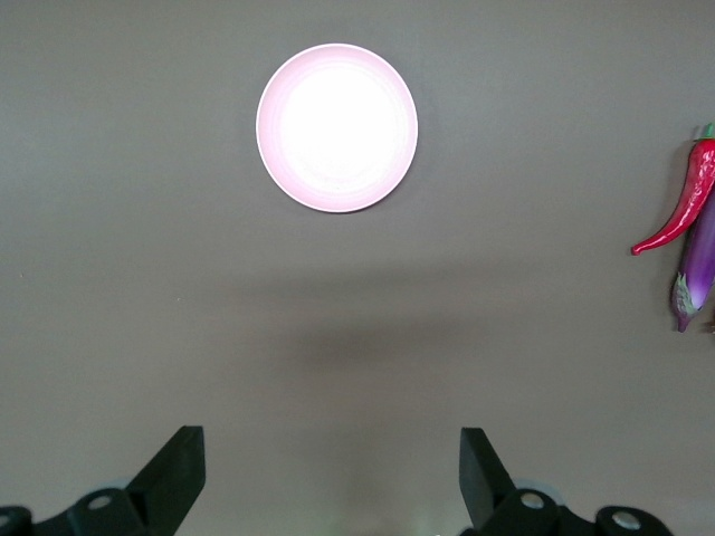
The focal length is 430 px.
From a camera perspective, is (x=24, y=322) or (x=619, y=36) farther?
(x=24, y=322)

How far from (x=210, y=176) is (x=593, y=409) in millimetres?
621

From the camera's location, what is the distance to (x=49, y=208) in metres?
0.578

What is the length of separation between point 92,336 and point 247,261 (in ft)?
0.842

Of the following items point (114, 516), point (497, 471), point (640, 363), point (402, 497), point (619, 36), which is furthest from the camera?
point (402, 497)

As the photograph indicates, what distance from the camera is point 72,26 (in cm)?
53.0

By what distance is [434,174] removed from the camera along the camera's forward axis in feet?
1.818

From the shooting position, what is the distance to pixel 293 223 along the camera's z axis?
0.572 m

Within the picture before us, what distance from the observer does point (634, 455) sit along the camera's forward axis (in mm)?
628

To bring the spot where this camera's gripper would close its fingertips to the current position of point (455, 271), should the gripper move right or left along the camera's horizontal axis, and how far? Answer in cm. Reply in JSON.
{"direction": "right", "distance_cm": 13.6}

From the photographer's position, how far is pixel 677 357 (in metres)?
0.596

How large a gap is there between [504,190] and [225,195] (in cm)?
36.3

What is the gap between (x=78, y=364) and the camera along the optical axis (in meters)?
0.625

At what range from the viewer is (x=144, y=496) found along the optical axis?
0.370ft

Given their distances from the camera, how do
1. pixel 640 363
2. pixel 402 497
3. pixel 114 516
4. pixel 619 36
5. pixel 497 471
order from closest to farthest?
pixel 114 516 → pixel 497 471 → pixel 619 36 → pixel 640 363 → pixel 402 497

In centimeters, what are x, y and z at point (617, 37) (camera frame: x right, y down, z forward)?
(30.7, -28.3, 51.4)

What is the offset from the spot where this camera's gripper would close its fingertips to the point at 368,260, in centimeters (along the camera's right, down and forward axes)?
(2.0, -7.9, 41.5)

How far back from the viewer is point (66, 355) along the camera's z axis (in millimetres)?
622

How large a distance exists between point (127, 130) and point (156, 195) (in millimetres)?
89

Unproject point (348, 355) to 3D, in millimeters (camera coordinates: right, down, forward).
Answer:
(-18, 116, 609)

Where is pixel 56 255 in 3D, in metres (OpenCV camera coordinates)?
(-0.420, -0.025, 0.591)

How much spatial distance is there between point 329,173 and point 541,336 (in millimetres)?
363

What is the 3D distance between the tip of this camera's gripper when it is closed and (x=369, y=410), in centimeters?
48.1

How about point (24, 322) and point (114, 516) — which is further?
point (24, 322)

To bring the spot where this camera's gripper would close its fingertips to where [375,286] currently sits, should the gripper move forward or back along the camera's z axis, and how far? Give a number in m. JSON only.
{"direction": "forward", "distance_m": 0.423}

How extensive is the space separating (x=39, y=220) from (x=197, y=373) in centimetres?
29.7

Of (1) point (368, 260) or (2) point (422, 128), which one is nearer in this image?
(2) point (422, 128)
